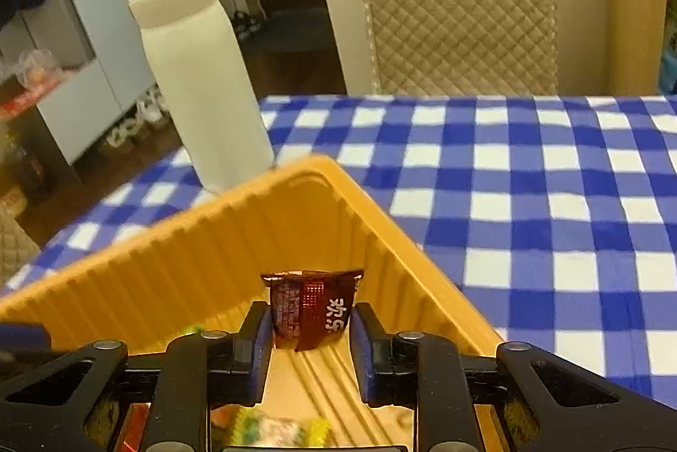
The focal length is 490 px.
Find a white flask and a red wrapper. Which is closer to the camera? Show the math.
White flask: at (191, 46), depth ~ 31.8 cm
Red wrapper: at (310, 303), depth ~ 14.0 cm
Compare the depths: 14.0 < 31.8
Closer to the camera: red wrapper
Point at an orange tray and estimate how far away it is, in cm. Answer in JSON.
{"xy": [195, 268], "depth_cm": 28.1}
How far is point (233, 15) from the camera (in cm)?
286.8
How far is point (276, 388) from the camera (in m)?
0.248
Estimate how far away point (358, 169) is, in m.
0.376
